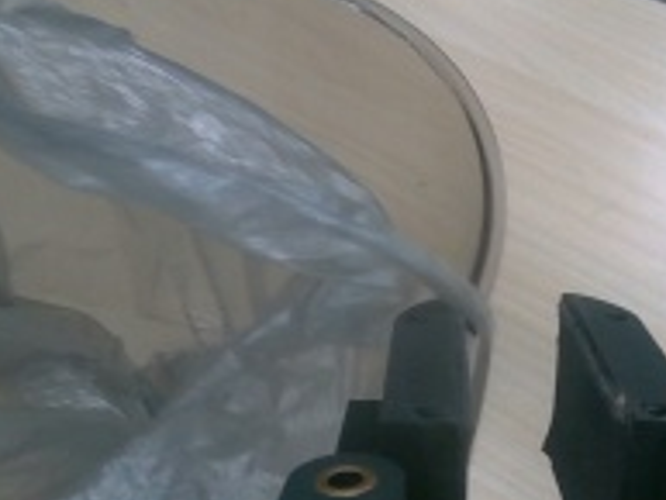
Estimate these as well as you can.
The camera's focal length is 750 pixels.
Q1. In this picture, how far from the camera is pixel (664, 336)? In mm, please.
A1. 299

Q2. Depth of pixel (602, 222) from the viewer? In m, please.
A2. 0.344

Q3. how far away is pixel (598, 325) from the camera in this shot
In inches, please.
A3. 3.6

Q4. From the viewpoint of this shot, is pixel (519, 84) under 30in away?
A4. yes

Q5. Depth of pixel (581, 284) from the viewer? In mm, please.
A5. 321

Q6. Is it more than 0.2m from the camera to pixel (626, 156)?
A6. yes

